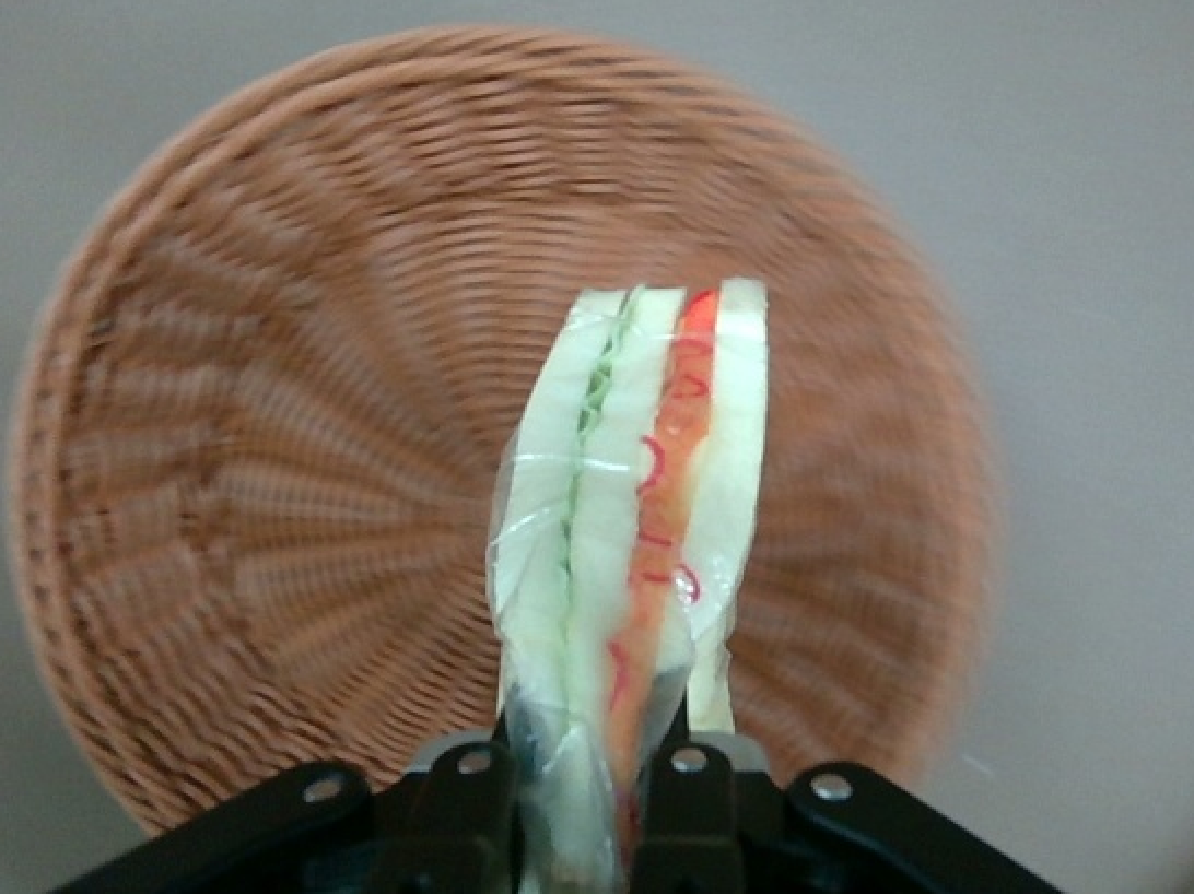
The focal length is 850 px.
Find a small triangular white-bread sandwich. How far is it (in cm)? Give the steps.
Pixel: (633, 460)
Endpoints: (491, 591), (732, 618)
Span in the image = sqrt((732 - 491)**2 + (618 - 591)**2) = 243 px
True span ~ 4.0 cm
Distance from the camera = focal length * true span / span in the image = 850 * 4.0 / 243 = 14.0 cm
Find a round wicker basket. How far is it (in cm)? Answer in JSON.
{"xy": [298, 333], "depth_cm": 28.6}
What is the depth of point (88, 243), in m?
0.238
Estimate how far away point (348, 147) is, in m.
0.255
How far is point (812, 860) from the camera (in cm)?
10.4
